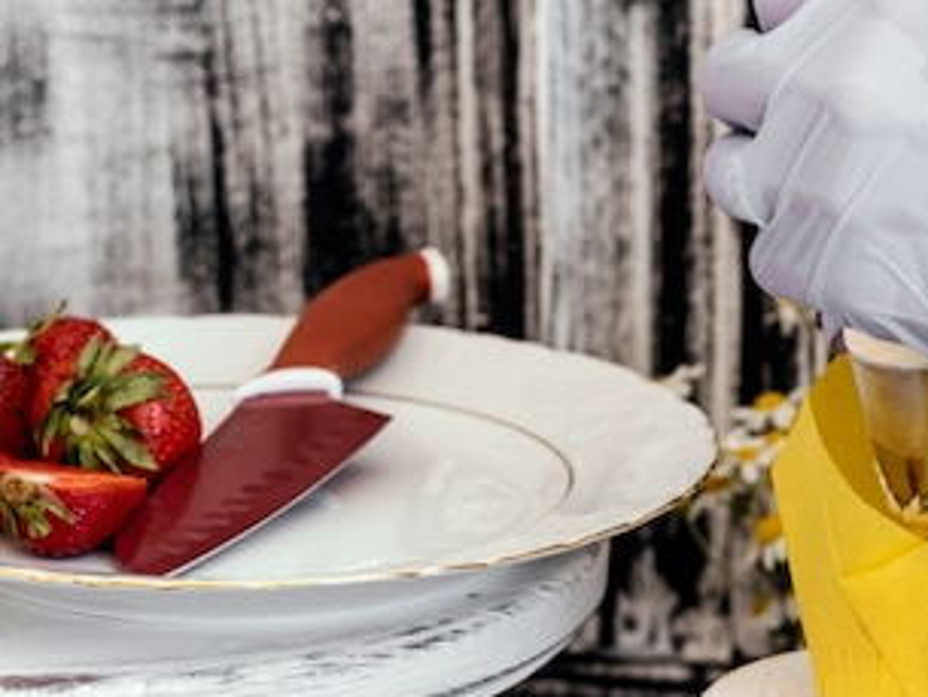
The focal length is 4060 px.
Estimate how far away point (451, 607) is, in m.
1.059
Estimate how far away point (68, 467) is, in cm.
109.5
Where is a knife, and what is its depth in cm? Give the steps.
Pixel: (284, 421)
Opposite edges: (144, 573), (433, 248)
Size in the image = √((433 − 144)² + (573 − 248)²) = 435 px
Physical size ≈ 12.1 cm
Distance = focal length × physical size ÷ size in the image = 4060 × 12.1 ÷ 435 = 112.9 cm
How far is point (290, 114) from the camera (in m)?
1.357
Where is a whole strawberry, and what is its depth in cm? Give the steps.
Pixel: (111, 409)
Opposite edges: (31, 388), (202, 433)
Size in the image = √((202 − 31)² + (433 − 388)²) = 177 px
Physical size ≈ 4.8 cm
Distance = focal length × physical size ÷ size in the image = 4060 × 4.8 ÷ 177 = 110.1 cm
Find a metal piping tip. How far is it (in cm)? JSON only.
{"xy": [911, 424], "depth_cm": 97.7}
